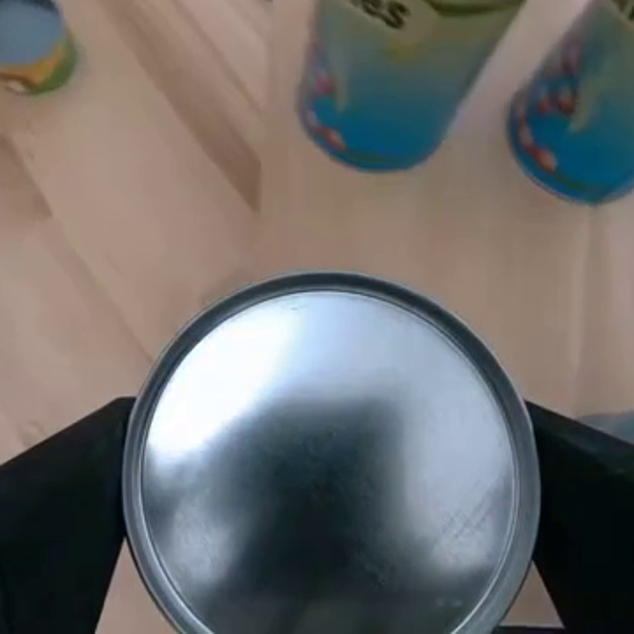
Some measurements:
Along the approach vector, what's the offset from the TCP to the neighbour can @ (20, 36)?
Still 33.5 centimetres.

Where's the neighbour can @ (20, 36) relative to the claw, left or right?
Left.

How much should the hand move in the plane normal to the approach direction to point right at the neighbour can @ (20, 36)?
You'd move 18.2 centimetres left and 10.2 centimetres up.

